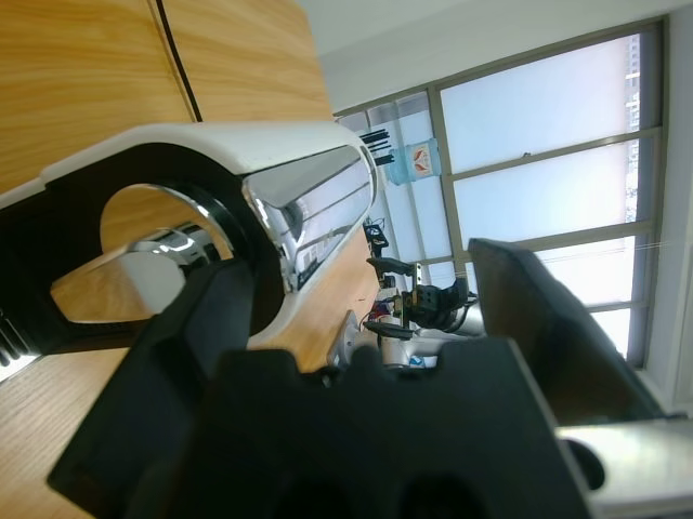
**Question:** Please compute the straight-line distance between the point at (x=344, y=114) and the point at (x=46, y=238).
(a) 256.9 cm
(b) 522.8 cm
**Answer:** a

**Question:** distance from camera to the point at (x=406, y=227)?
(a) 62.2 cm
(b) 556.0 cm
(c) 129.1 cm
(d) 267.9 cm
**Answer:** d

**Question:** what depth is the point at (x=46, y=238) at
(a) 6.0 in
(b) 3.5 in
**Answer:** a

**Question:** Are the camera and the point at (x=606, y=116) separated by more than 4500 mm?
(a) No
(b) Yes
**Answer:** a

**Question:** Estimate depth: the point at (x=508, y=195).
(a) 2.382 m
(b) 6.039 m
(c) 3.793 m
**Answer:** a

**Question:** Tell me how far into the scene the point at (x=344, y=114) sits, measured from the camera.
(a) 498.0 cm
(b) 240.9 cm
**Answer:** b

